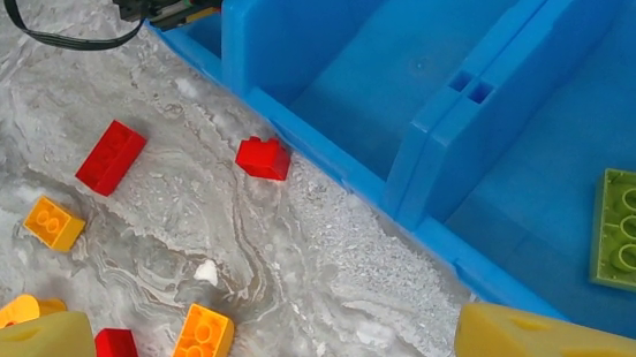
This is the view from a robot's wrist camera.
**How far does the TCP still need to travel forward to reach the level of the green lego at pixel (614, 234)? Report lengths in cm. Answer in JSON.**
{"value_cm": 14.3}

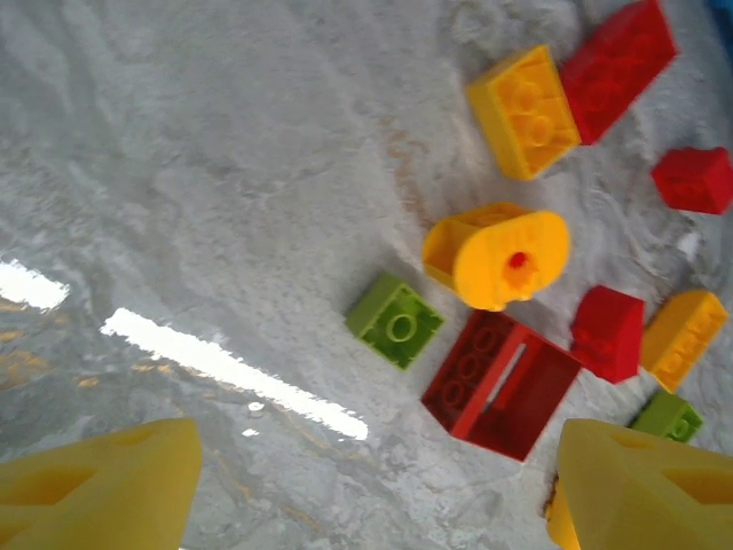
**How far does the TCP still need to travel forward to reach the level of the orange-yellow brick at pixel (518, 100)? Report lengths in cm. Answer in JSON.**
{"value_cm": 13.7}

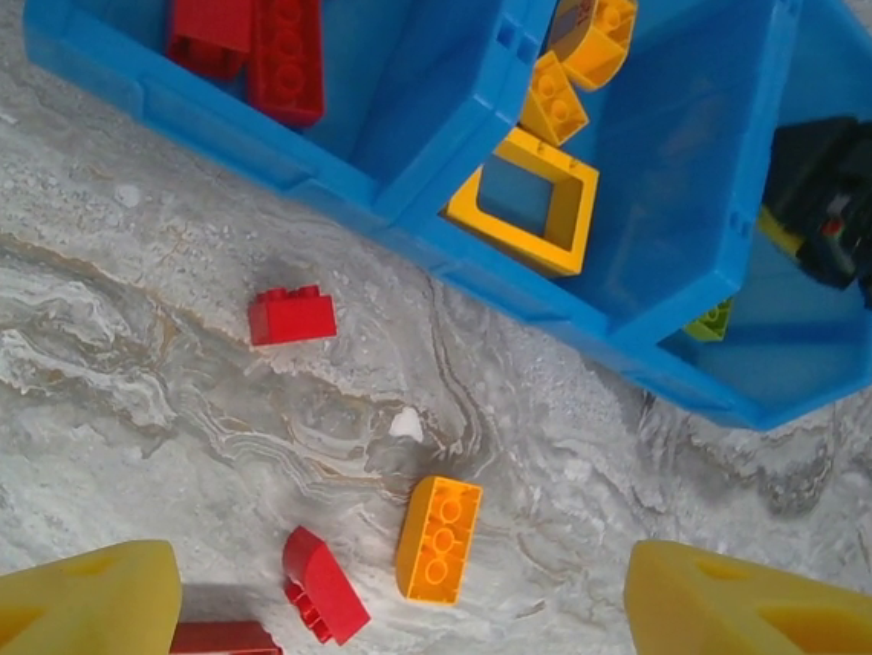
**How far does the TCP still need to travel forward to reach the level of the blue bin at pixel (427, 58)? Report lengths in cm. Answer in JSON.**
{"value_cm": 23.5}

